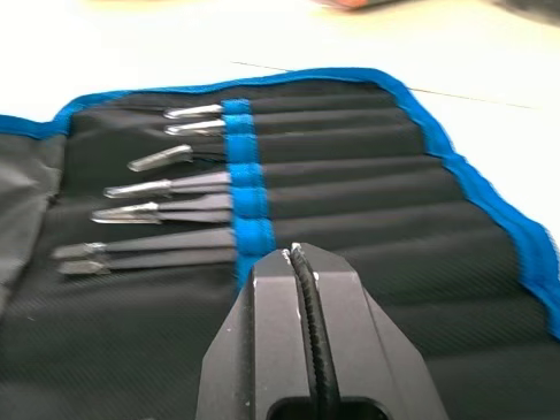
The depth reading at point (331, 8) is 36.0 cm.
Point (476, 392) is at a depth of 11.4 cm.
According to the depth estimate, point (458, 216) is 16.1 cm from the camera.
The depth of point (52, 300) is 13.8 cm.
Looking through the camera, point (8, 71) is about 29.9 cm away.
